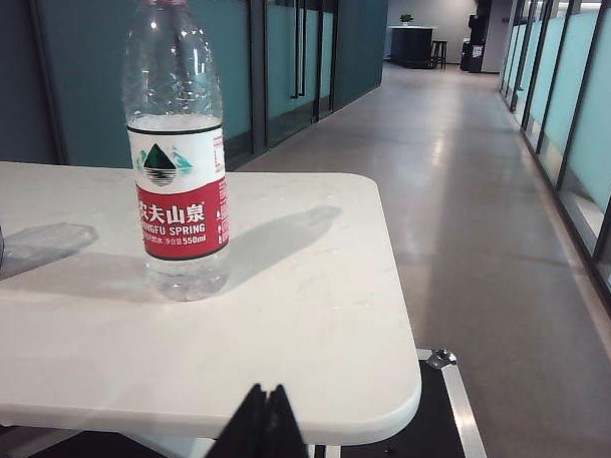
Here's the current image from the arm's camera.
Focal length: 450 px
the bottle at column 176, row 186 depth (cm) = 30.4
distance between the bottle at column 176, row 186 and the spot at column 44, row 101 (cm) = 185.3
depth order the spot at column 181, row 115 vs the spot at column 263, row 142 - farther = spot at column 263, row 142
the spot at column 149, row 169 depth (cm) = 30.1
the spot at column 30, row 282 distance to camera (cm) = 36.5
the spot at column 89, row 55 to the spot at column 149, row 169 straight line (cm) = 202.7
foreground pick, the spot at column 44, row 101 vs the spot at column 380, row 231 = spot at column 380, row 231
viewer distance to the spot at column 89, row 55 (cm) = 200.6
